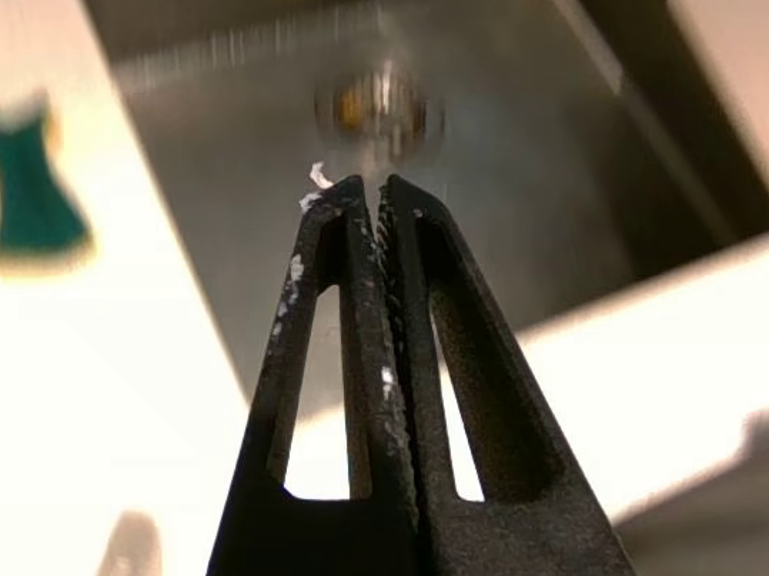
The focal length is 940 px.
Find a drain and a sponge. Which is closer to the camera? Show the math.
Drain: at (378, 110), depth ≈ 82.0 cm
Sponge: at (42, 231), depth ≈ 49.4 cm
Depths: 49.4 < 82.0
Closer to the camera: sponge
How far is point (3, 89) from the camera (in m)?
0.53
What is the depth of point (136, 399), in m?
0.46
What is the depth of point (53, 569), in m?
0.42
